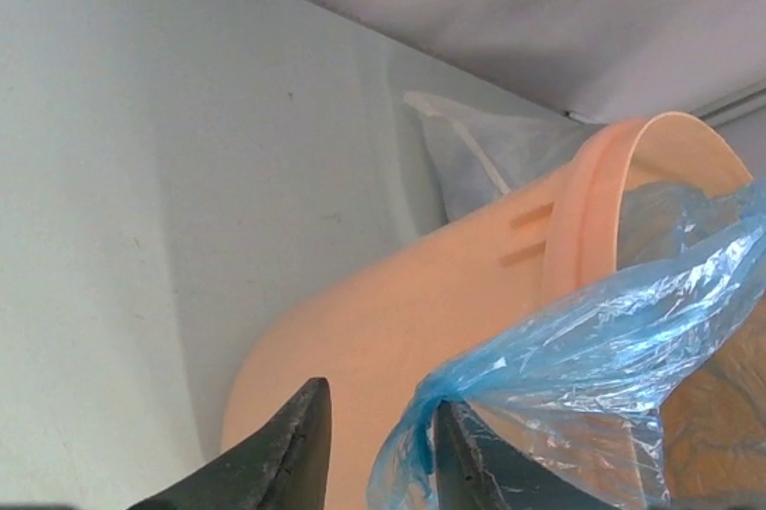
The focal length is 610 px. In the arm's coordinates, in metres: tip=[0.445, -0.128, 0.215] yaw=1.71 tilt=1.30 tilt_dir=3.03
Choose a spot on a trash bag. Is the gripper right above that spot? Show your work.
Trash bag: at (724, 387)
Going straight down, the gripper lands at: (106, 465)
Offset right in the image: about 0.210 m
Offset up in the image: about 0.032 m
Image right, in the arm's axes = (cos(yaw), sin(yaw)) = (cos(1.71), sin(1.71)) = (-0.139, 0.990)
Image up, in the arm's axes = (-sin(yaw), cos(yaw)) = (-0.990, -0.139)
Move = offset right * image right + offset up * image up = 0.210 * (-0.139, 0.990) + 0.032 * (-0.990, -0.139) = (-0.061, 0.203) m
Goal = tip + move = (0.445, -0.128) + (-0.061, 0.203) = (0.384, 0.075) m
Length of the move = sqrt((-0.061)^2 + 0.203^2) = 0.212 m
Lined up (within 0.02 m)? 0.212 >= 0.02, so no
